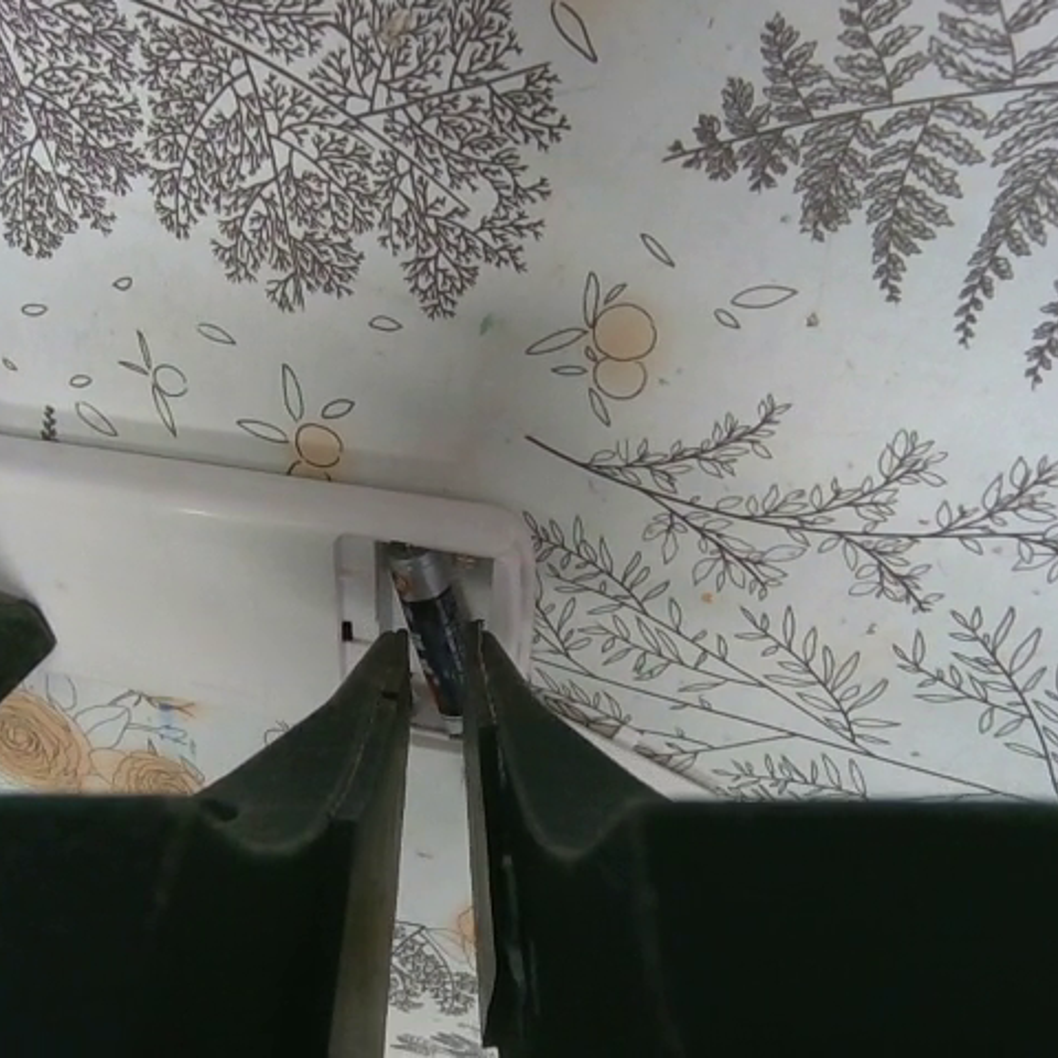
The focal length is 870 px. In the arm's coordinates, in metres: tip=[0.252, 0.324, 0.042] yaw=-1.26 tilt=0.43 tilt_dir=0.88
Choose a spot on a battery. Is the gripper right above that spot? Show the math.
Battery: pixel (428, 591)
Going straight down, the gripper lands at: (454, 607)
Gap right in the image ≈ -0.005 m
Gap up in the image ≈ 0.004 m
Image right, in the arm's axes = (cos(yaw), sin(yaw)) = (cos(-1.26), sin(-1.26)) = (0.306, -0.952)
Image up, in the arm's axes = (-sin(yaw), cos(yaw)) = (0.952, 0.306)
Move = gap right × image right + gap up × image up = -0.005 × (0.306, -0.952) + 0.004 × (0.952, 0.306) = (0.002, 0.006) m
Goal = tip + move = (0.252, 0.324) + (0.002, 0.006) = (0.254, 0.330) m
Distance to move = √(0.002² + 0.006²) = 0.006 m
Lined up (within 0.02 m)? 0.006 < 0.02, so yes
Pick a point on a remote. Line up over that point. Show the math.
Remote: pixel (159, 563)
Going straight down, the gripper lands at: (454, 607)
Gap right in the image ≈ -0.058 m
Gap up in the image ≈ 0.004 m
Image right, in the arm's axes = (cos(yaw), sin(yaw)) = (cos(-1.26), sin(-1.26)) = (0.306, -0.952)
Image up, in the arm's axes = (-sin(yaw), cos(yaw)) = (0.952, 0.306)
Move = gap right × image right + gap up × image up = -0.058 × (0.306, -0.952) + 0.004 × (0.952, 0.306) = (-0.014, 0.056) m
Goal = tip + move = (0.252, 0.324) + (-0.014, 0.056) = (0.238, 0.380) m
Distance to move = √((-0.014)² + 0.056²) = 0.058 m
Already lined up (within 0.02 m)? 0.058 ≥ 0.02, so no
